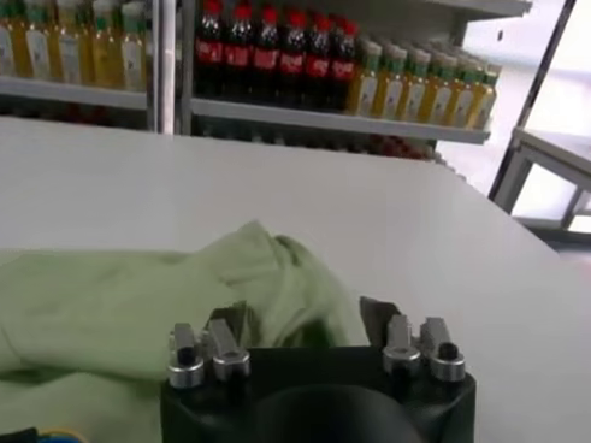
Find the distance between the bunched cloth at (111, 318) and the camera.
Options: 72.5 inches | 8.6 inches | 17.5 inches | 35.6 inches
8.6 inches
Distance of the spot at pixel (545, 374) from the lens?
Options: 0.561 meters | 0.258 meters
0.258 meters
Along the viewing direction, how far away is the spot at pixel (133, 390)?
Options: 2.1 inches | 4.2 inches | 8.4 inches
8.4 inches
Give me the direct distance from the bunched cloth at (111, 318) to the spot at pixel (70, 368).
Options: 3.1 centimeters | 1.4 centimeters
3.1 centimeters
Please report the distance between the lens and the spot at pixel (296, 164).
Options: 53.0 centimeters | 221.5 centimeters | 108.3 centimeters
53.0 centimeters
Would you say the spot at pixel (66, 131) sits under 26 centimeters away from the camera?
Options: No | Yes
No
